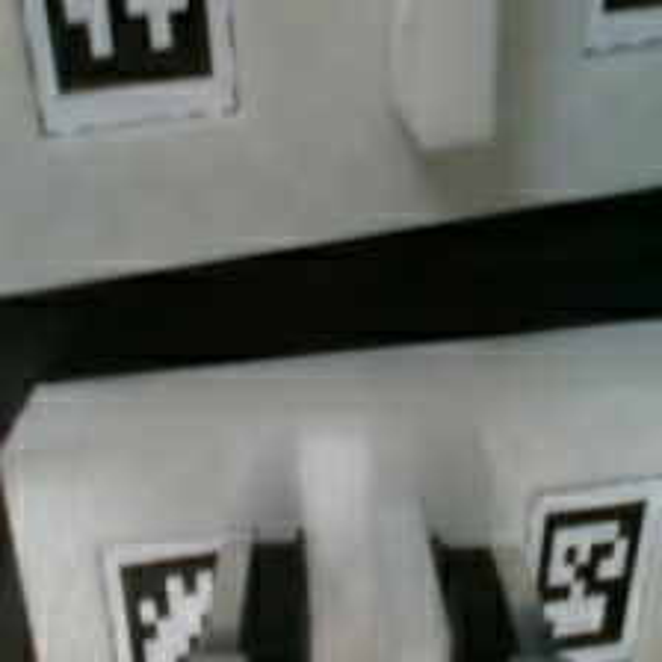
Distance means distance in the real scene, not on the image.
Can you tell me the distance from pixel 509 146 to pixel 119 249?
0.185 feet

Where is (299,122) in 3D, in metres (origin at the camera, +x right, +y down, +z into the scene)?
(-0.005, -0.016, 0.065)

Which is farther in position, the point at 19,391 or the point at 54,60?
the point at 19,391

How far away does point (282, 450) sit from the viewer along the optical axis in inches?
2.79

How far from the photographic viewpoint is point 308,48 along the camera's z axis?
63mm

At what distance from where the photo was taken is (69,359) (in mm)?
81

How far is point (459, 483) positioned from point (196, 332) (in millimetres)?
45

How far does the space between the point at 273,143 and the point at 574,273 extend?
0.058 metres

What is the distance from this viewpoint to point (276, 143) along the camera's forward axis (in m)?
0.065

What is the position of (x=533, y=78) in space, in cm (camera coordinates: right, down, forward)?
(2.8, -2.0, 6.7)

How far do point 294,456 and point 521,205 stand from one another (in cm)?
4.1

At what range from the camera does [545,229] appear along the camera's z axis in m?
0.084

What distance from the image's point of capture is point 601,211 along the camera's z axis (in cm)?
8.4

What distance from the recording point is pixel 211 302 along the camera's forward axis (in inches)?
3.12

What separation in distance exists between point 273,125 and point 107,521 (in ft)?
0.139

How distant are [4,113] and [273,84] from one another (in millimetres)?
35

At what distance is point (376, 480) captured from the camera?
0.073 metres

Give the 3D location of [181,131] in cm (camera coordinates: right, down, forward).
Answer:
(-2.1, -1.5, 6.3)

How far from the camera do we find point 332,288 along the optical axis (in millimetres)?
79
